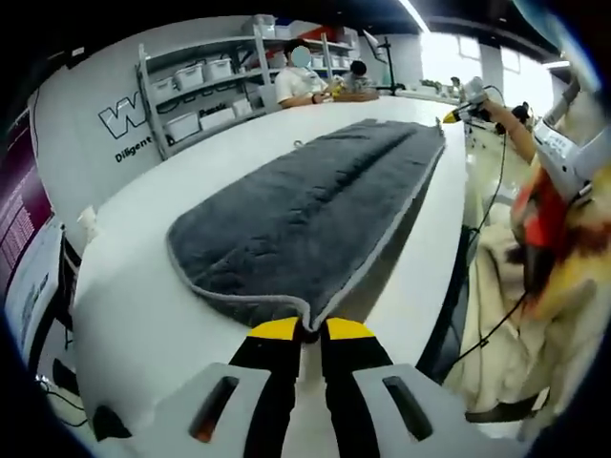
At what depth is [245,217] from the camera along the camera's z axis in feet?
0.82

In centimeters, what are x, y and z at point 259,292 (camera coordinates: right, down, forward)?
(-4.1, 5.2, 15.7)

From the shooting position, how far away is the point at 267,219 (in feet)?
0.77

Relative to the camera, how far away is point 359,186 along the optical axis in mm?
262

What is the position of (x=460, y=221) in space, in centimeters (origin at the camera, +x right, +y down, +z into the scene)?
(17.8, -0.9, 18.9)

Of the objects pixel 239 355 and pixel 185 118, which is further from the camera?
pixel 185 118

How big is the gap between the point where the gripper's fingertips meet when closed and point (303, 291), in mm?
24

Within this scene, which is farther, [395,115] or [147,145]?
[147,145]

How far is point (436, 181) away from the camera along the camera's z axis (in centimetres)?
26.2

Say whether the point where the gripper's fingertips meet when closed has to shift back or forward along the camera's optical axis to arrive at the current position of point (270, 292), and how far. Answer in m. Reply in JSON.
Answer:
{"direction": "forward", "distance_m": 0.031}

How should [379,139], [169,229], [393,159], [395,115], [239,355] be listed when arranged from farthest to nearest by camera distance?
[395,115]
[379,139]
[393,159]
[169,229]
[239,355]

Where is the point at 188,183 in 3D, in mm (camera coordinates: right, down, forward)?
(-301, -114, 431)

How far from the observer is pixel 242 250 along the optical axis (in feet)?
0.65

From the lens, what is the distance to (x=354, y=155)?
13.23 inches

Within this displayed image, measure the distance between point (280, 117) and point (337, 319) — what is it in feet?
3.70

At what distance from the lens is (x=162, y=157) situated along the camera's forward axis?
1.96 metres

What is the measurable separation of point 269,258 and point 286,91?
5.334 ft

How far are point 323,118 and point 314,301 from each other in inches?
31.35

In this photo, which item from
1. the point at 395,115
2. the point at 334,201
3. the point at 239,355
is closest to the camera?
the point at 239,355

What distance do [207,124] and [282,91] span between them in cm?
117.5

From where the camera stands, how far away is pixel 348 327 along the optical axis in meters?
0.09

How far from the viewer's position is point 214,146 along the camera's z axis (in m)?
0.73

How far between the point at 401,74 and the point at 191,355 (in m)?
6.18

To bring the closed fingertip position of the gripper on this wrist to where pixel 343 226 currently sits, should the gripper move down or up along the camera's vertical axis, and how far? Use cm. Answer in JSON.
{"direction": "up", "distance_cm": 5.3}

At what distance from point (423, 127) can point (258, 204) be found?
56.5 cm

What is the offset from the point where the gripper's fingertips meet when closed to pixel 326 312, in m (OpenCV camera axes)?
(0.014, 0.006, 0.004)
